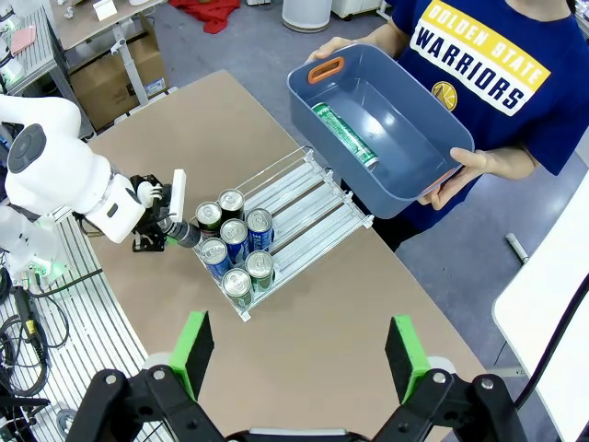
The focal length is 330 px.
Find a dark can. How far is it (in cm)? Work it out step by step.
Location: (234, 229)
Endpoints: (226, 242), (248, 240)
Size in pixels = sqrt((248 - 226)**2 + (242 - 240)**2) = 22 px
True size ~ 4.1 cm
Depth = focal length * true size / size in pixels = 330 * 4.1 / 22 = 61.5 cm
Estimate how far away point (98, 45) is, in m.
1.69
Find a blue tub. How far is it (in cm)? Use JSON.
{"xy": [409, 129], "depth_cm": 58.1}
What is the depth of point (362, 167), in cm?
48.1
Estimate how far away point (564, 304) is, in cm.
75.2
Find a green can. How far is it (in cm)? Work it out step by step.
Location: (259, 262)
Endpoints: (247, 273), (274, 269)
Size in pixels = sqrt((274 - 247)**2 + (273 - 269)**2) = 27 px
True size ~ 4.8 cm
Depth = focal length * true size / size in pixels = 330 * 4.8 / 27 = 58.7 cm
